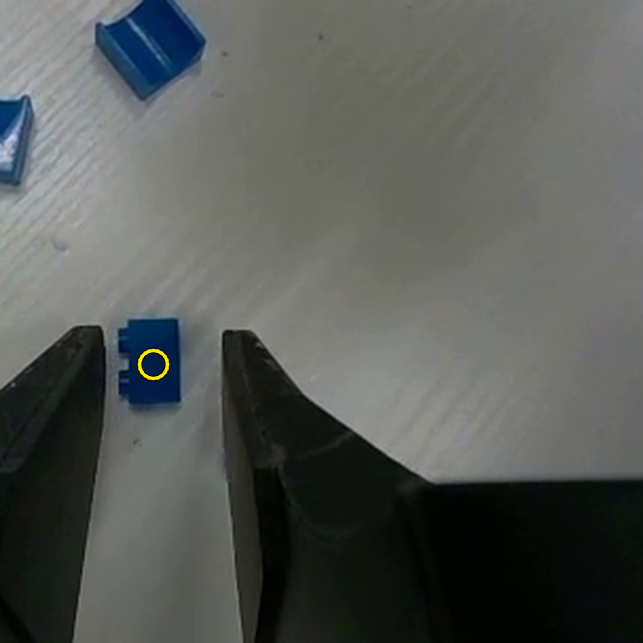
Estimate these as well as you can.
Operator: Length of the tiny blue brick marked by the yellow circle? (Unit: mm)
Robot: around 17mm
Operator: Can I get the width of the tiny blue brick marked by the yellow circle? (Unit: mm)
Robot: around 11mm
